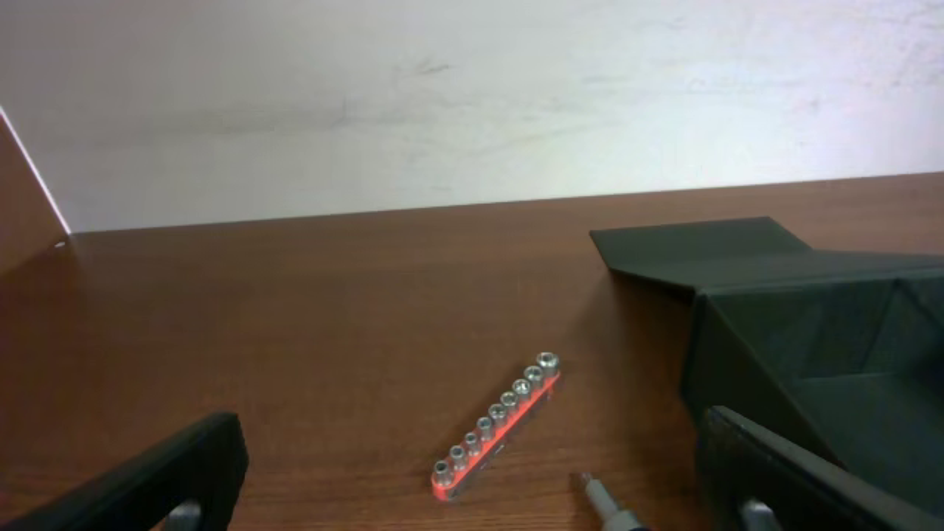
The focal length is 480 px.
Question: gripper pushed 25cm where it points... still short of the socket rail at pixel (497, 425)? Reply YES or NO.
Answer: NO

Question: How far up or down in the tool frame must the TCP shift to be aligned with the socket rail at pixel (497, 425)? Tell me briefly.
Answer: It's 14.5cm down.

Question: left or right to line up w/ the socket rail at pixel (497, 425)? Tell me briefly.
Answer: Right, I think.

